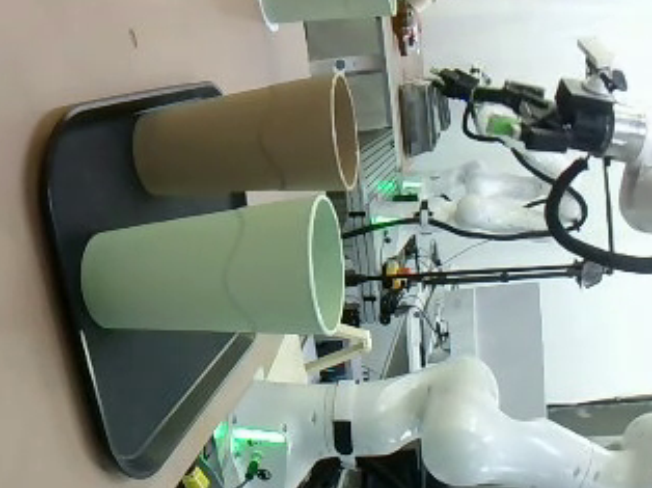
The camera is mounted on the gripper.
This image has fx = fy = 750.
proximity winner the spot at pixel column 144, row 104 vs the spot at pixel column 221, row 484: the spot at pixel column 144, row 104
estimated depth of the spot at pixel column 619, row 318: 350.8 cm
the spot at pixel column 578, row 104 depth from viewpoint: 89.2 cm
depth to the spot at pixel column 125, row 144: 53.3 cm
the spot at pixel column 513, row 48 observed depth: 321.2 cm
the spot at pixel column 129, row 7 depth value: 58.1 cm
